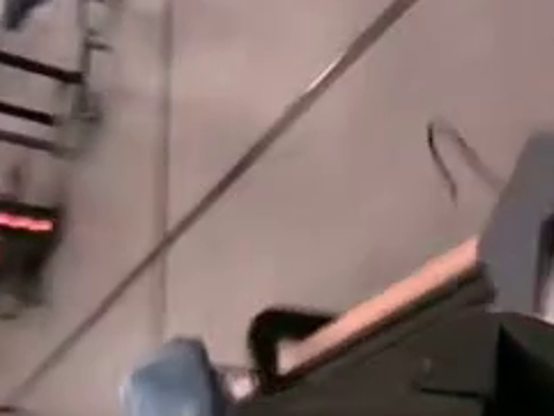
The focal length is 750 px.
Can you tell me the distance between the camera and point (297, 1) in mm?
2722

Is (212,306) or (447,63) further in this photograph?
(212,306)

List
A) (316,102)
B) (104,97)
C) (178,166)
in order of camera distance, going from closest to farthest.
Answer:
(316,102), (178,166), (104,97)

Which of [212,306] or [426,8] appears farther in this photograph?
[212,306]

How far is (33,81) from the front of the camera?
16.636 ft

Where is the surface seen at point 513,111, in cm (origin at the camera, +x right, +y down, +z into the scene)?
(54.1, -22.2, 164.3)

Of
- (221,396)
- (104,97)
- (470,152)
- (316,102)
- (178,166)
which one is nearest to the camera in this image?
(221,396)

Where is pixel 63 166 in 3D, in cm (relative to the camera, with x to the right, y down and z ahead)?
(-130.8, -26.0, 507.2)

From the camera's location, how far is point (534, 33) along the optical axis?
5.352 feet

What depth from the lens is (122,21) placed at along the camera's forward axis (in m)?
4.636

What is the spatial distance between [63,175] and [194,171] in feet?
6.755

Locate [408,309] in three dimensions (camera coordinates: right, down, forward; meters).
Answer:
(0.082, 0.063, 0.458)

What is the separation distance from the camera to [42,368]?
4.485 m

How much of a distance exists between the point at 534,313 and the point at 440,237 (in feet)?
4.747

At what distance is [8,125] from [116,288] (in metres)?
1.790

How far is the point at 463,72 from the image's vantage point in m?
1.835

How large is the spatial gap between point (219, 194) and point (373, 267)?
1097 mm

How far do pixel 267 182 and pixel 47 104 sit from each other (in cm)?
290.6

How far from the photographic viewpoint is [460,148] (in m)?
1.772

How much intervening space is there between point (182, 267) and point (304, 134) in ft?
3.032

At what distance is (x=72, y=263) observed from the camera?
14.520 ft

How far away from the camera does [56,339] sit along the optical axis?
4358 mm

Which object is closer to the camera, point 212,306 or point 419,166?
point 419,166
